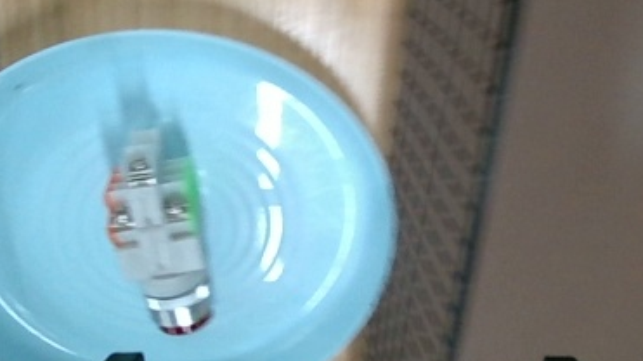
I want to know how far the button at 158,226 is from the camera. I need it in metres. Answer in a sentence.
From where the picture was taken, the button at 158,226 is about 0.267 metres away.
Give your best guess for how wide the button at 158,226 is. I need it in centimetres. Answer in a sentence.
A gripper closing on the button at 158,226 needs an opening of about 3.5 centimetres.
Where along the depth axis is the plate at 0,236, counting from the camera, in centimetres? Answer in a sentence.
The depth of the plate at 0,236 is 26.7 centimetres.
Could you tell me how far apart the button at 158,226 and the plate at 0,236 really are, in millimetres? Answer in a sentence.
Between the button at 158,226 and the plate at 0,236, the distance is 64 millimetres.
